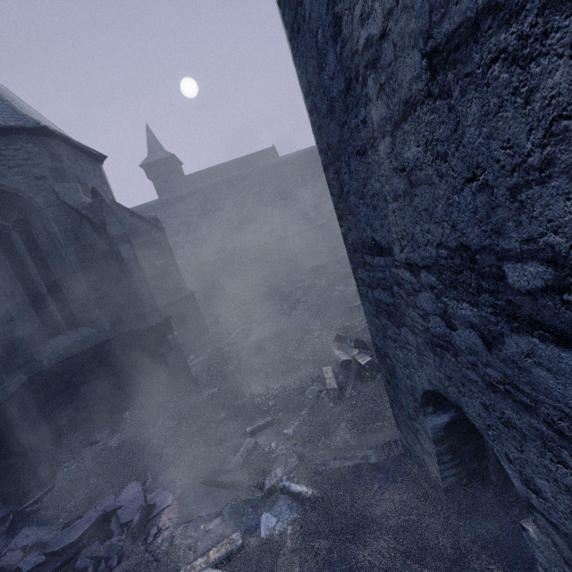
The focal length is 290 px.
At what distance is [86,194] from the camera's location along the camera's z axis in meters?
7.75

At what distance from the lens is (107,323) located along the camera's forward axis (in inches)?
292

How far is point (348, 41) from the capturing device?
6.39 feet

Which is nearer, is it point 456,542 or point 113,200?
point 456,542

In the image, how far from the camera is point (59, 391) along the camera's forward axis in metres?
6.50

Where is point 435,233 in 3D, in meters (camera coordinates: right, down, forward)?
(0.90, -0.31, 1.71)

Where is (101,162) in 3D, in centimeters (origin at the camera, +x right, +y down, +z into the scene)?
(-620, -416, 960)

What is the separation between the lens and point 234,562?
315 centimetres

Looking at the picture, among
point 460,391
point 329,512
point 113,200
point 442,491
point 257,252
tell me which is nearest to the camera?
point 460,391

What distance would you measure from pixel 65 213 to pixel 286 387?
6736 millimetres

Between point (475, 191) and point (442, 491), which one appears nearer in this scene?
point (475, 191)

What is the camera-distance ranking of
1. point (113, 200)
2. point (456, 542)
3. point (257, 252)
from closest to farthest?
point (456, 542) < point (113, 200) < point (257, 252)

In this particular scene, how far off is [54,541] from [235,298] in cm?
1414

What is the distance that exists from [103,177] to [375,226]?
10.2 m

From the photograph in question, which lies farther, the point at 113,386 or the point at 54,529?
the point at 113,386

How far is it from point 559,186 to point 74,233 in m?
8.71

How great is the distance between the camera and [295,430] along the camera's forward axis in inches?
197

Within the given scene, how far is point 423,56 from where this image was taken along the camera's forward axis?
53.2 inches

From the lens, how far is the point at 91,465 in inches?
237

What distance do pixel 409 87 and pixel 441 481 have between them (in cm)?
368

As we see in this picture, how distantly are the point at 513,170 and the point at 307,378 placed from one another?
228 inches

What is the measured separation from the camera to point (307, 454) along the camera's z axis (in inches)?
177

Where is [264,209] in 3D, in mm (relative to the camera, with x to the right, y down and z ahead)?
(-1676, -5849, 21891)
